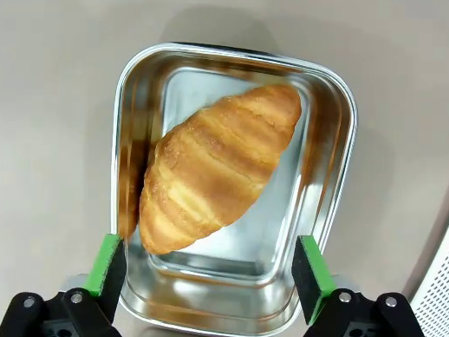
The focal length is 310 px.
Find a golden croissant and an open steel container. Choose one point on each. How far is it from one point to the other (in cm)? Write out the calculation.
Golden croissant: pixel (215, 166), depth ≈ 17.6 cm
Open steel container: pixel (341, 109), depth ≈ 16.0 cm
Gap across the image ≈ 7.5 cm
Depth gap = 17.6 - 16.0 = 1.6 cm
Distance = sqrt(gap across the image^2 + depth gap^2) = sqrt(7.5^2 + 1.6^2) = 7.7 cm
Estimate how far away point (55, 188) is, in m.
0.239
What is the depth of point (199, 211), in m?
0.180
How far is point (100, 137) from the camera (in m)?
0.222
